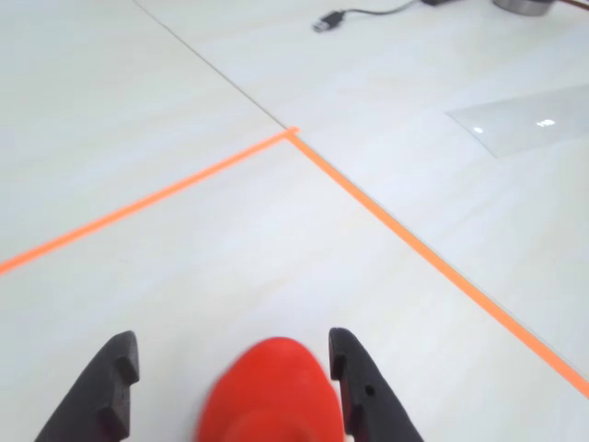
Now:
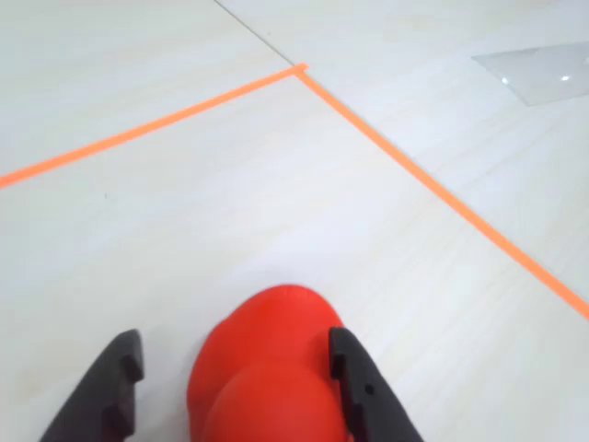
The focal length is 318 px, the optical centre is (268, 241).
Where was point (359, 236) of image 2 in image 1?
[345, 289]
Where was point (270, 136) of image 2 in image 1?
[265, 197]
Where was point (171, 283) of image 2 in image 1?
[180, 339]
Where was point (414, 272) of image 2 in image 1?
[394, 322]
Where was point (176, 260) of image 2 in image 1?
[184, 317]
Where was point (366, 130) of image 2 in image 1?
[350, 188]
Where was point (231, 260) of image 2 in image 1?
[232, 315]
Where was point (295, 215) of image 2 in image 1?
[289, 270]
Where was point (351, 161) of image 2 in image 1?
[337, 218]
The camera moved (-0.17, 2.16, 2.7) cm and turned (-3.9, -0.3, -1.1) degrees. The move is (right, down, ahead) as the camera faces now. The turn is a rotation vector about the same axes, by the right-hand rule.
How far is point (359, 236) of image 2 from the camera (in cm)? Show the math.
Match in image 1: (345, 289)
Lens distortion: small
With the camera's turn undone = (345, 289) rotated by (3.9, 0.3, 1.1) degrees = (345, 269)
Parallax in y = 269 - 236 = 33 px
Pixels from centre = 269 - 241 = 28 px
Depth = (focal length · move down - pixels from centre · move ahead) / parallax = (318 · 2.16 - 28 · 2.7) / 33 = (686.88 - 75.6) / 33 = 611.28 / 33 = 18.5 cm
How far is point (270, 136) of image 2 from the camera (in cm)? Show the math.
Match in image 1: (265, 197)
Lens distortion: small
With the camera's turn undone = (265, 197) rotated by (3.9, 0.3, 1.1) degrees = (268, 175)
Parallax in y = 175 - 136 = 39 px
Pixels from centre = 175 - 241 = -66 px
Depth = (focal length · move down - pixels from centre · move ahead) / parallax = (318 · 2.16 - (-66) · 2.7) / 39 = (686.88 - (-178.2)) / 39 = 865.08 / 39 = 22.2 cm
